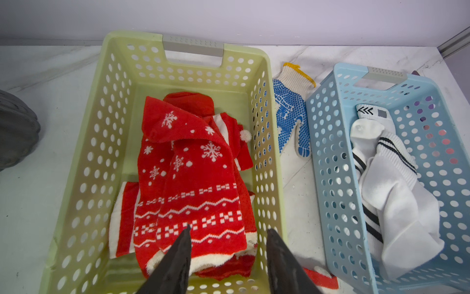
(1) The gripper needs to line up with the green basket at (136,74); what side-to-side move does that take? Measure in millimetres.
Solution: 146 left
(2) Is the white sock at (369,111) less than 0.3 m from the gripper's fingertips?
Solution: no
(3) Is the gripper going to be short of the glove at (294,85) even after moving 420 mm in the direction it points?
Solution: no
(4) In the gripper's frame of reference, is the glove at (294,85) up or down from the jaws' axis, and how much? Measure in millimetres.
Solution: 40 up
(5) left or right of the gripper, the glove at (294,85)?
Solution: right
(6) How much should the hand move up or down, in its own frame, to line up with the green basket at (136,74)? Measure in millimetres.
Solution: 64 up
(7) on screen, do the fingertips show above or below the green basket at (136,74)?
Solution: below
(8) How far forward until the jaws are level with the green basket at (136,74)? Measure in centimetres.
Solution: 21.1
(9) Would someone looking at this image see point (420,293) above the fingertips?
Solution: no
